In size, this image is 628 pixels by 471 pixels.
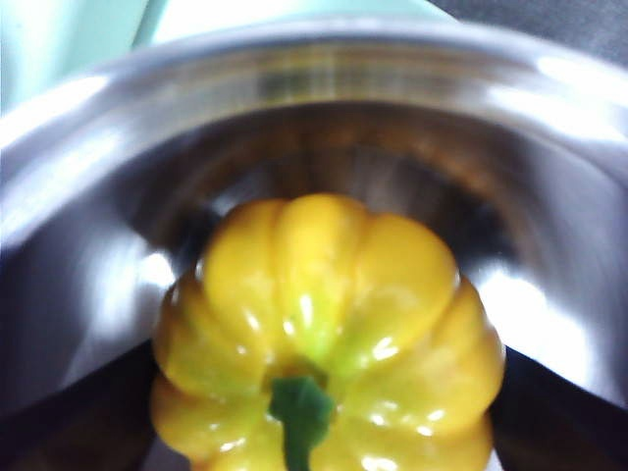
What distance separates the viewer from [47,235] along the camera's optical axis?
141mm

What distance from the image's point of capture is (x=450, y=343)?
8.2 cm

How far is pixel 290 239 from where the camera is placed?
8.7 centimetres

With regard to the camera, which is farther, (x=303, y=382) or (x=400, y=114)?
(x=400, y=114)

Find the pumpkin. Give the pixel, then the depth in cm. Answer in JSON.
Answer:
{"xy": [324, 285], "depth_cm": 8.3}

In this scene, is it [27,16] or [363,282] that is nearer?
[363,282]

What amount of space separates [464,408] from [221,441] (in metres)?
0.04

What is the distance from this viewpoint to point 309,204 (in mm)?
91

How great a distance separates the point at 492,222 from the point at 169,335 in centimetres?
10.5

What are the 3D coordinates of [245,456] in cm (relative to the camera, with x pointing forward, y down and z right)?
(8.0, 4.0, -1.4)

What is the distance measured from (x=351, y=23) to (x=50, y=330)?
0.14 meters

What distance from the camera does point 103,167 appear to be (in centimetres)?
14.6

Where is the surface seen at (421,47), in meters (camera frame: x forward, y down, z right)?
(0.137, -0.057, 0.031)

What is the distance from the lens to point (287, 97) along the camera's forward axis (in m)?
0.14

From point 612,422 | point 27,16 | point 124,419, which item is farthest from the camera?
point 27,16

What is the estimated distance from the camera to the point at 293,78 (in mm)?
140

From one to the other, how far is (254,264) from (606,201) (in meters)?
0.11

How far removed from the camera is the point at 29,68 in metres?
0.16
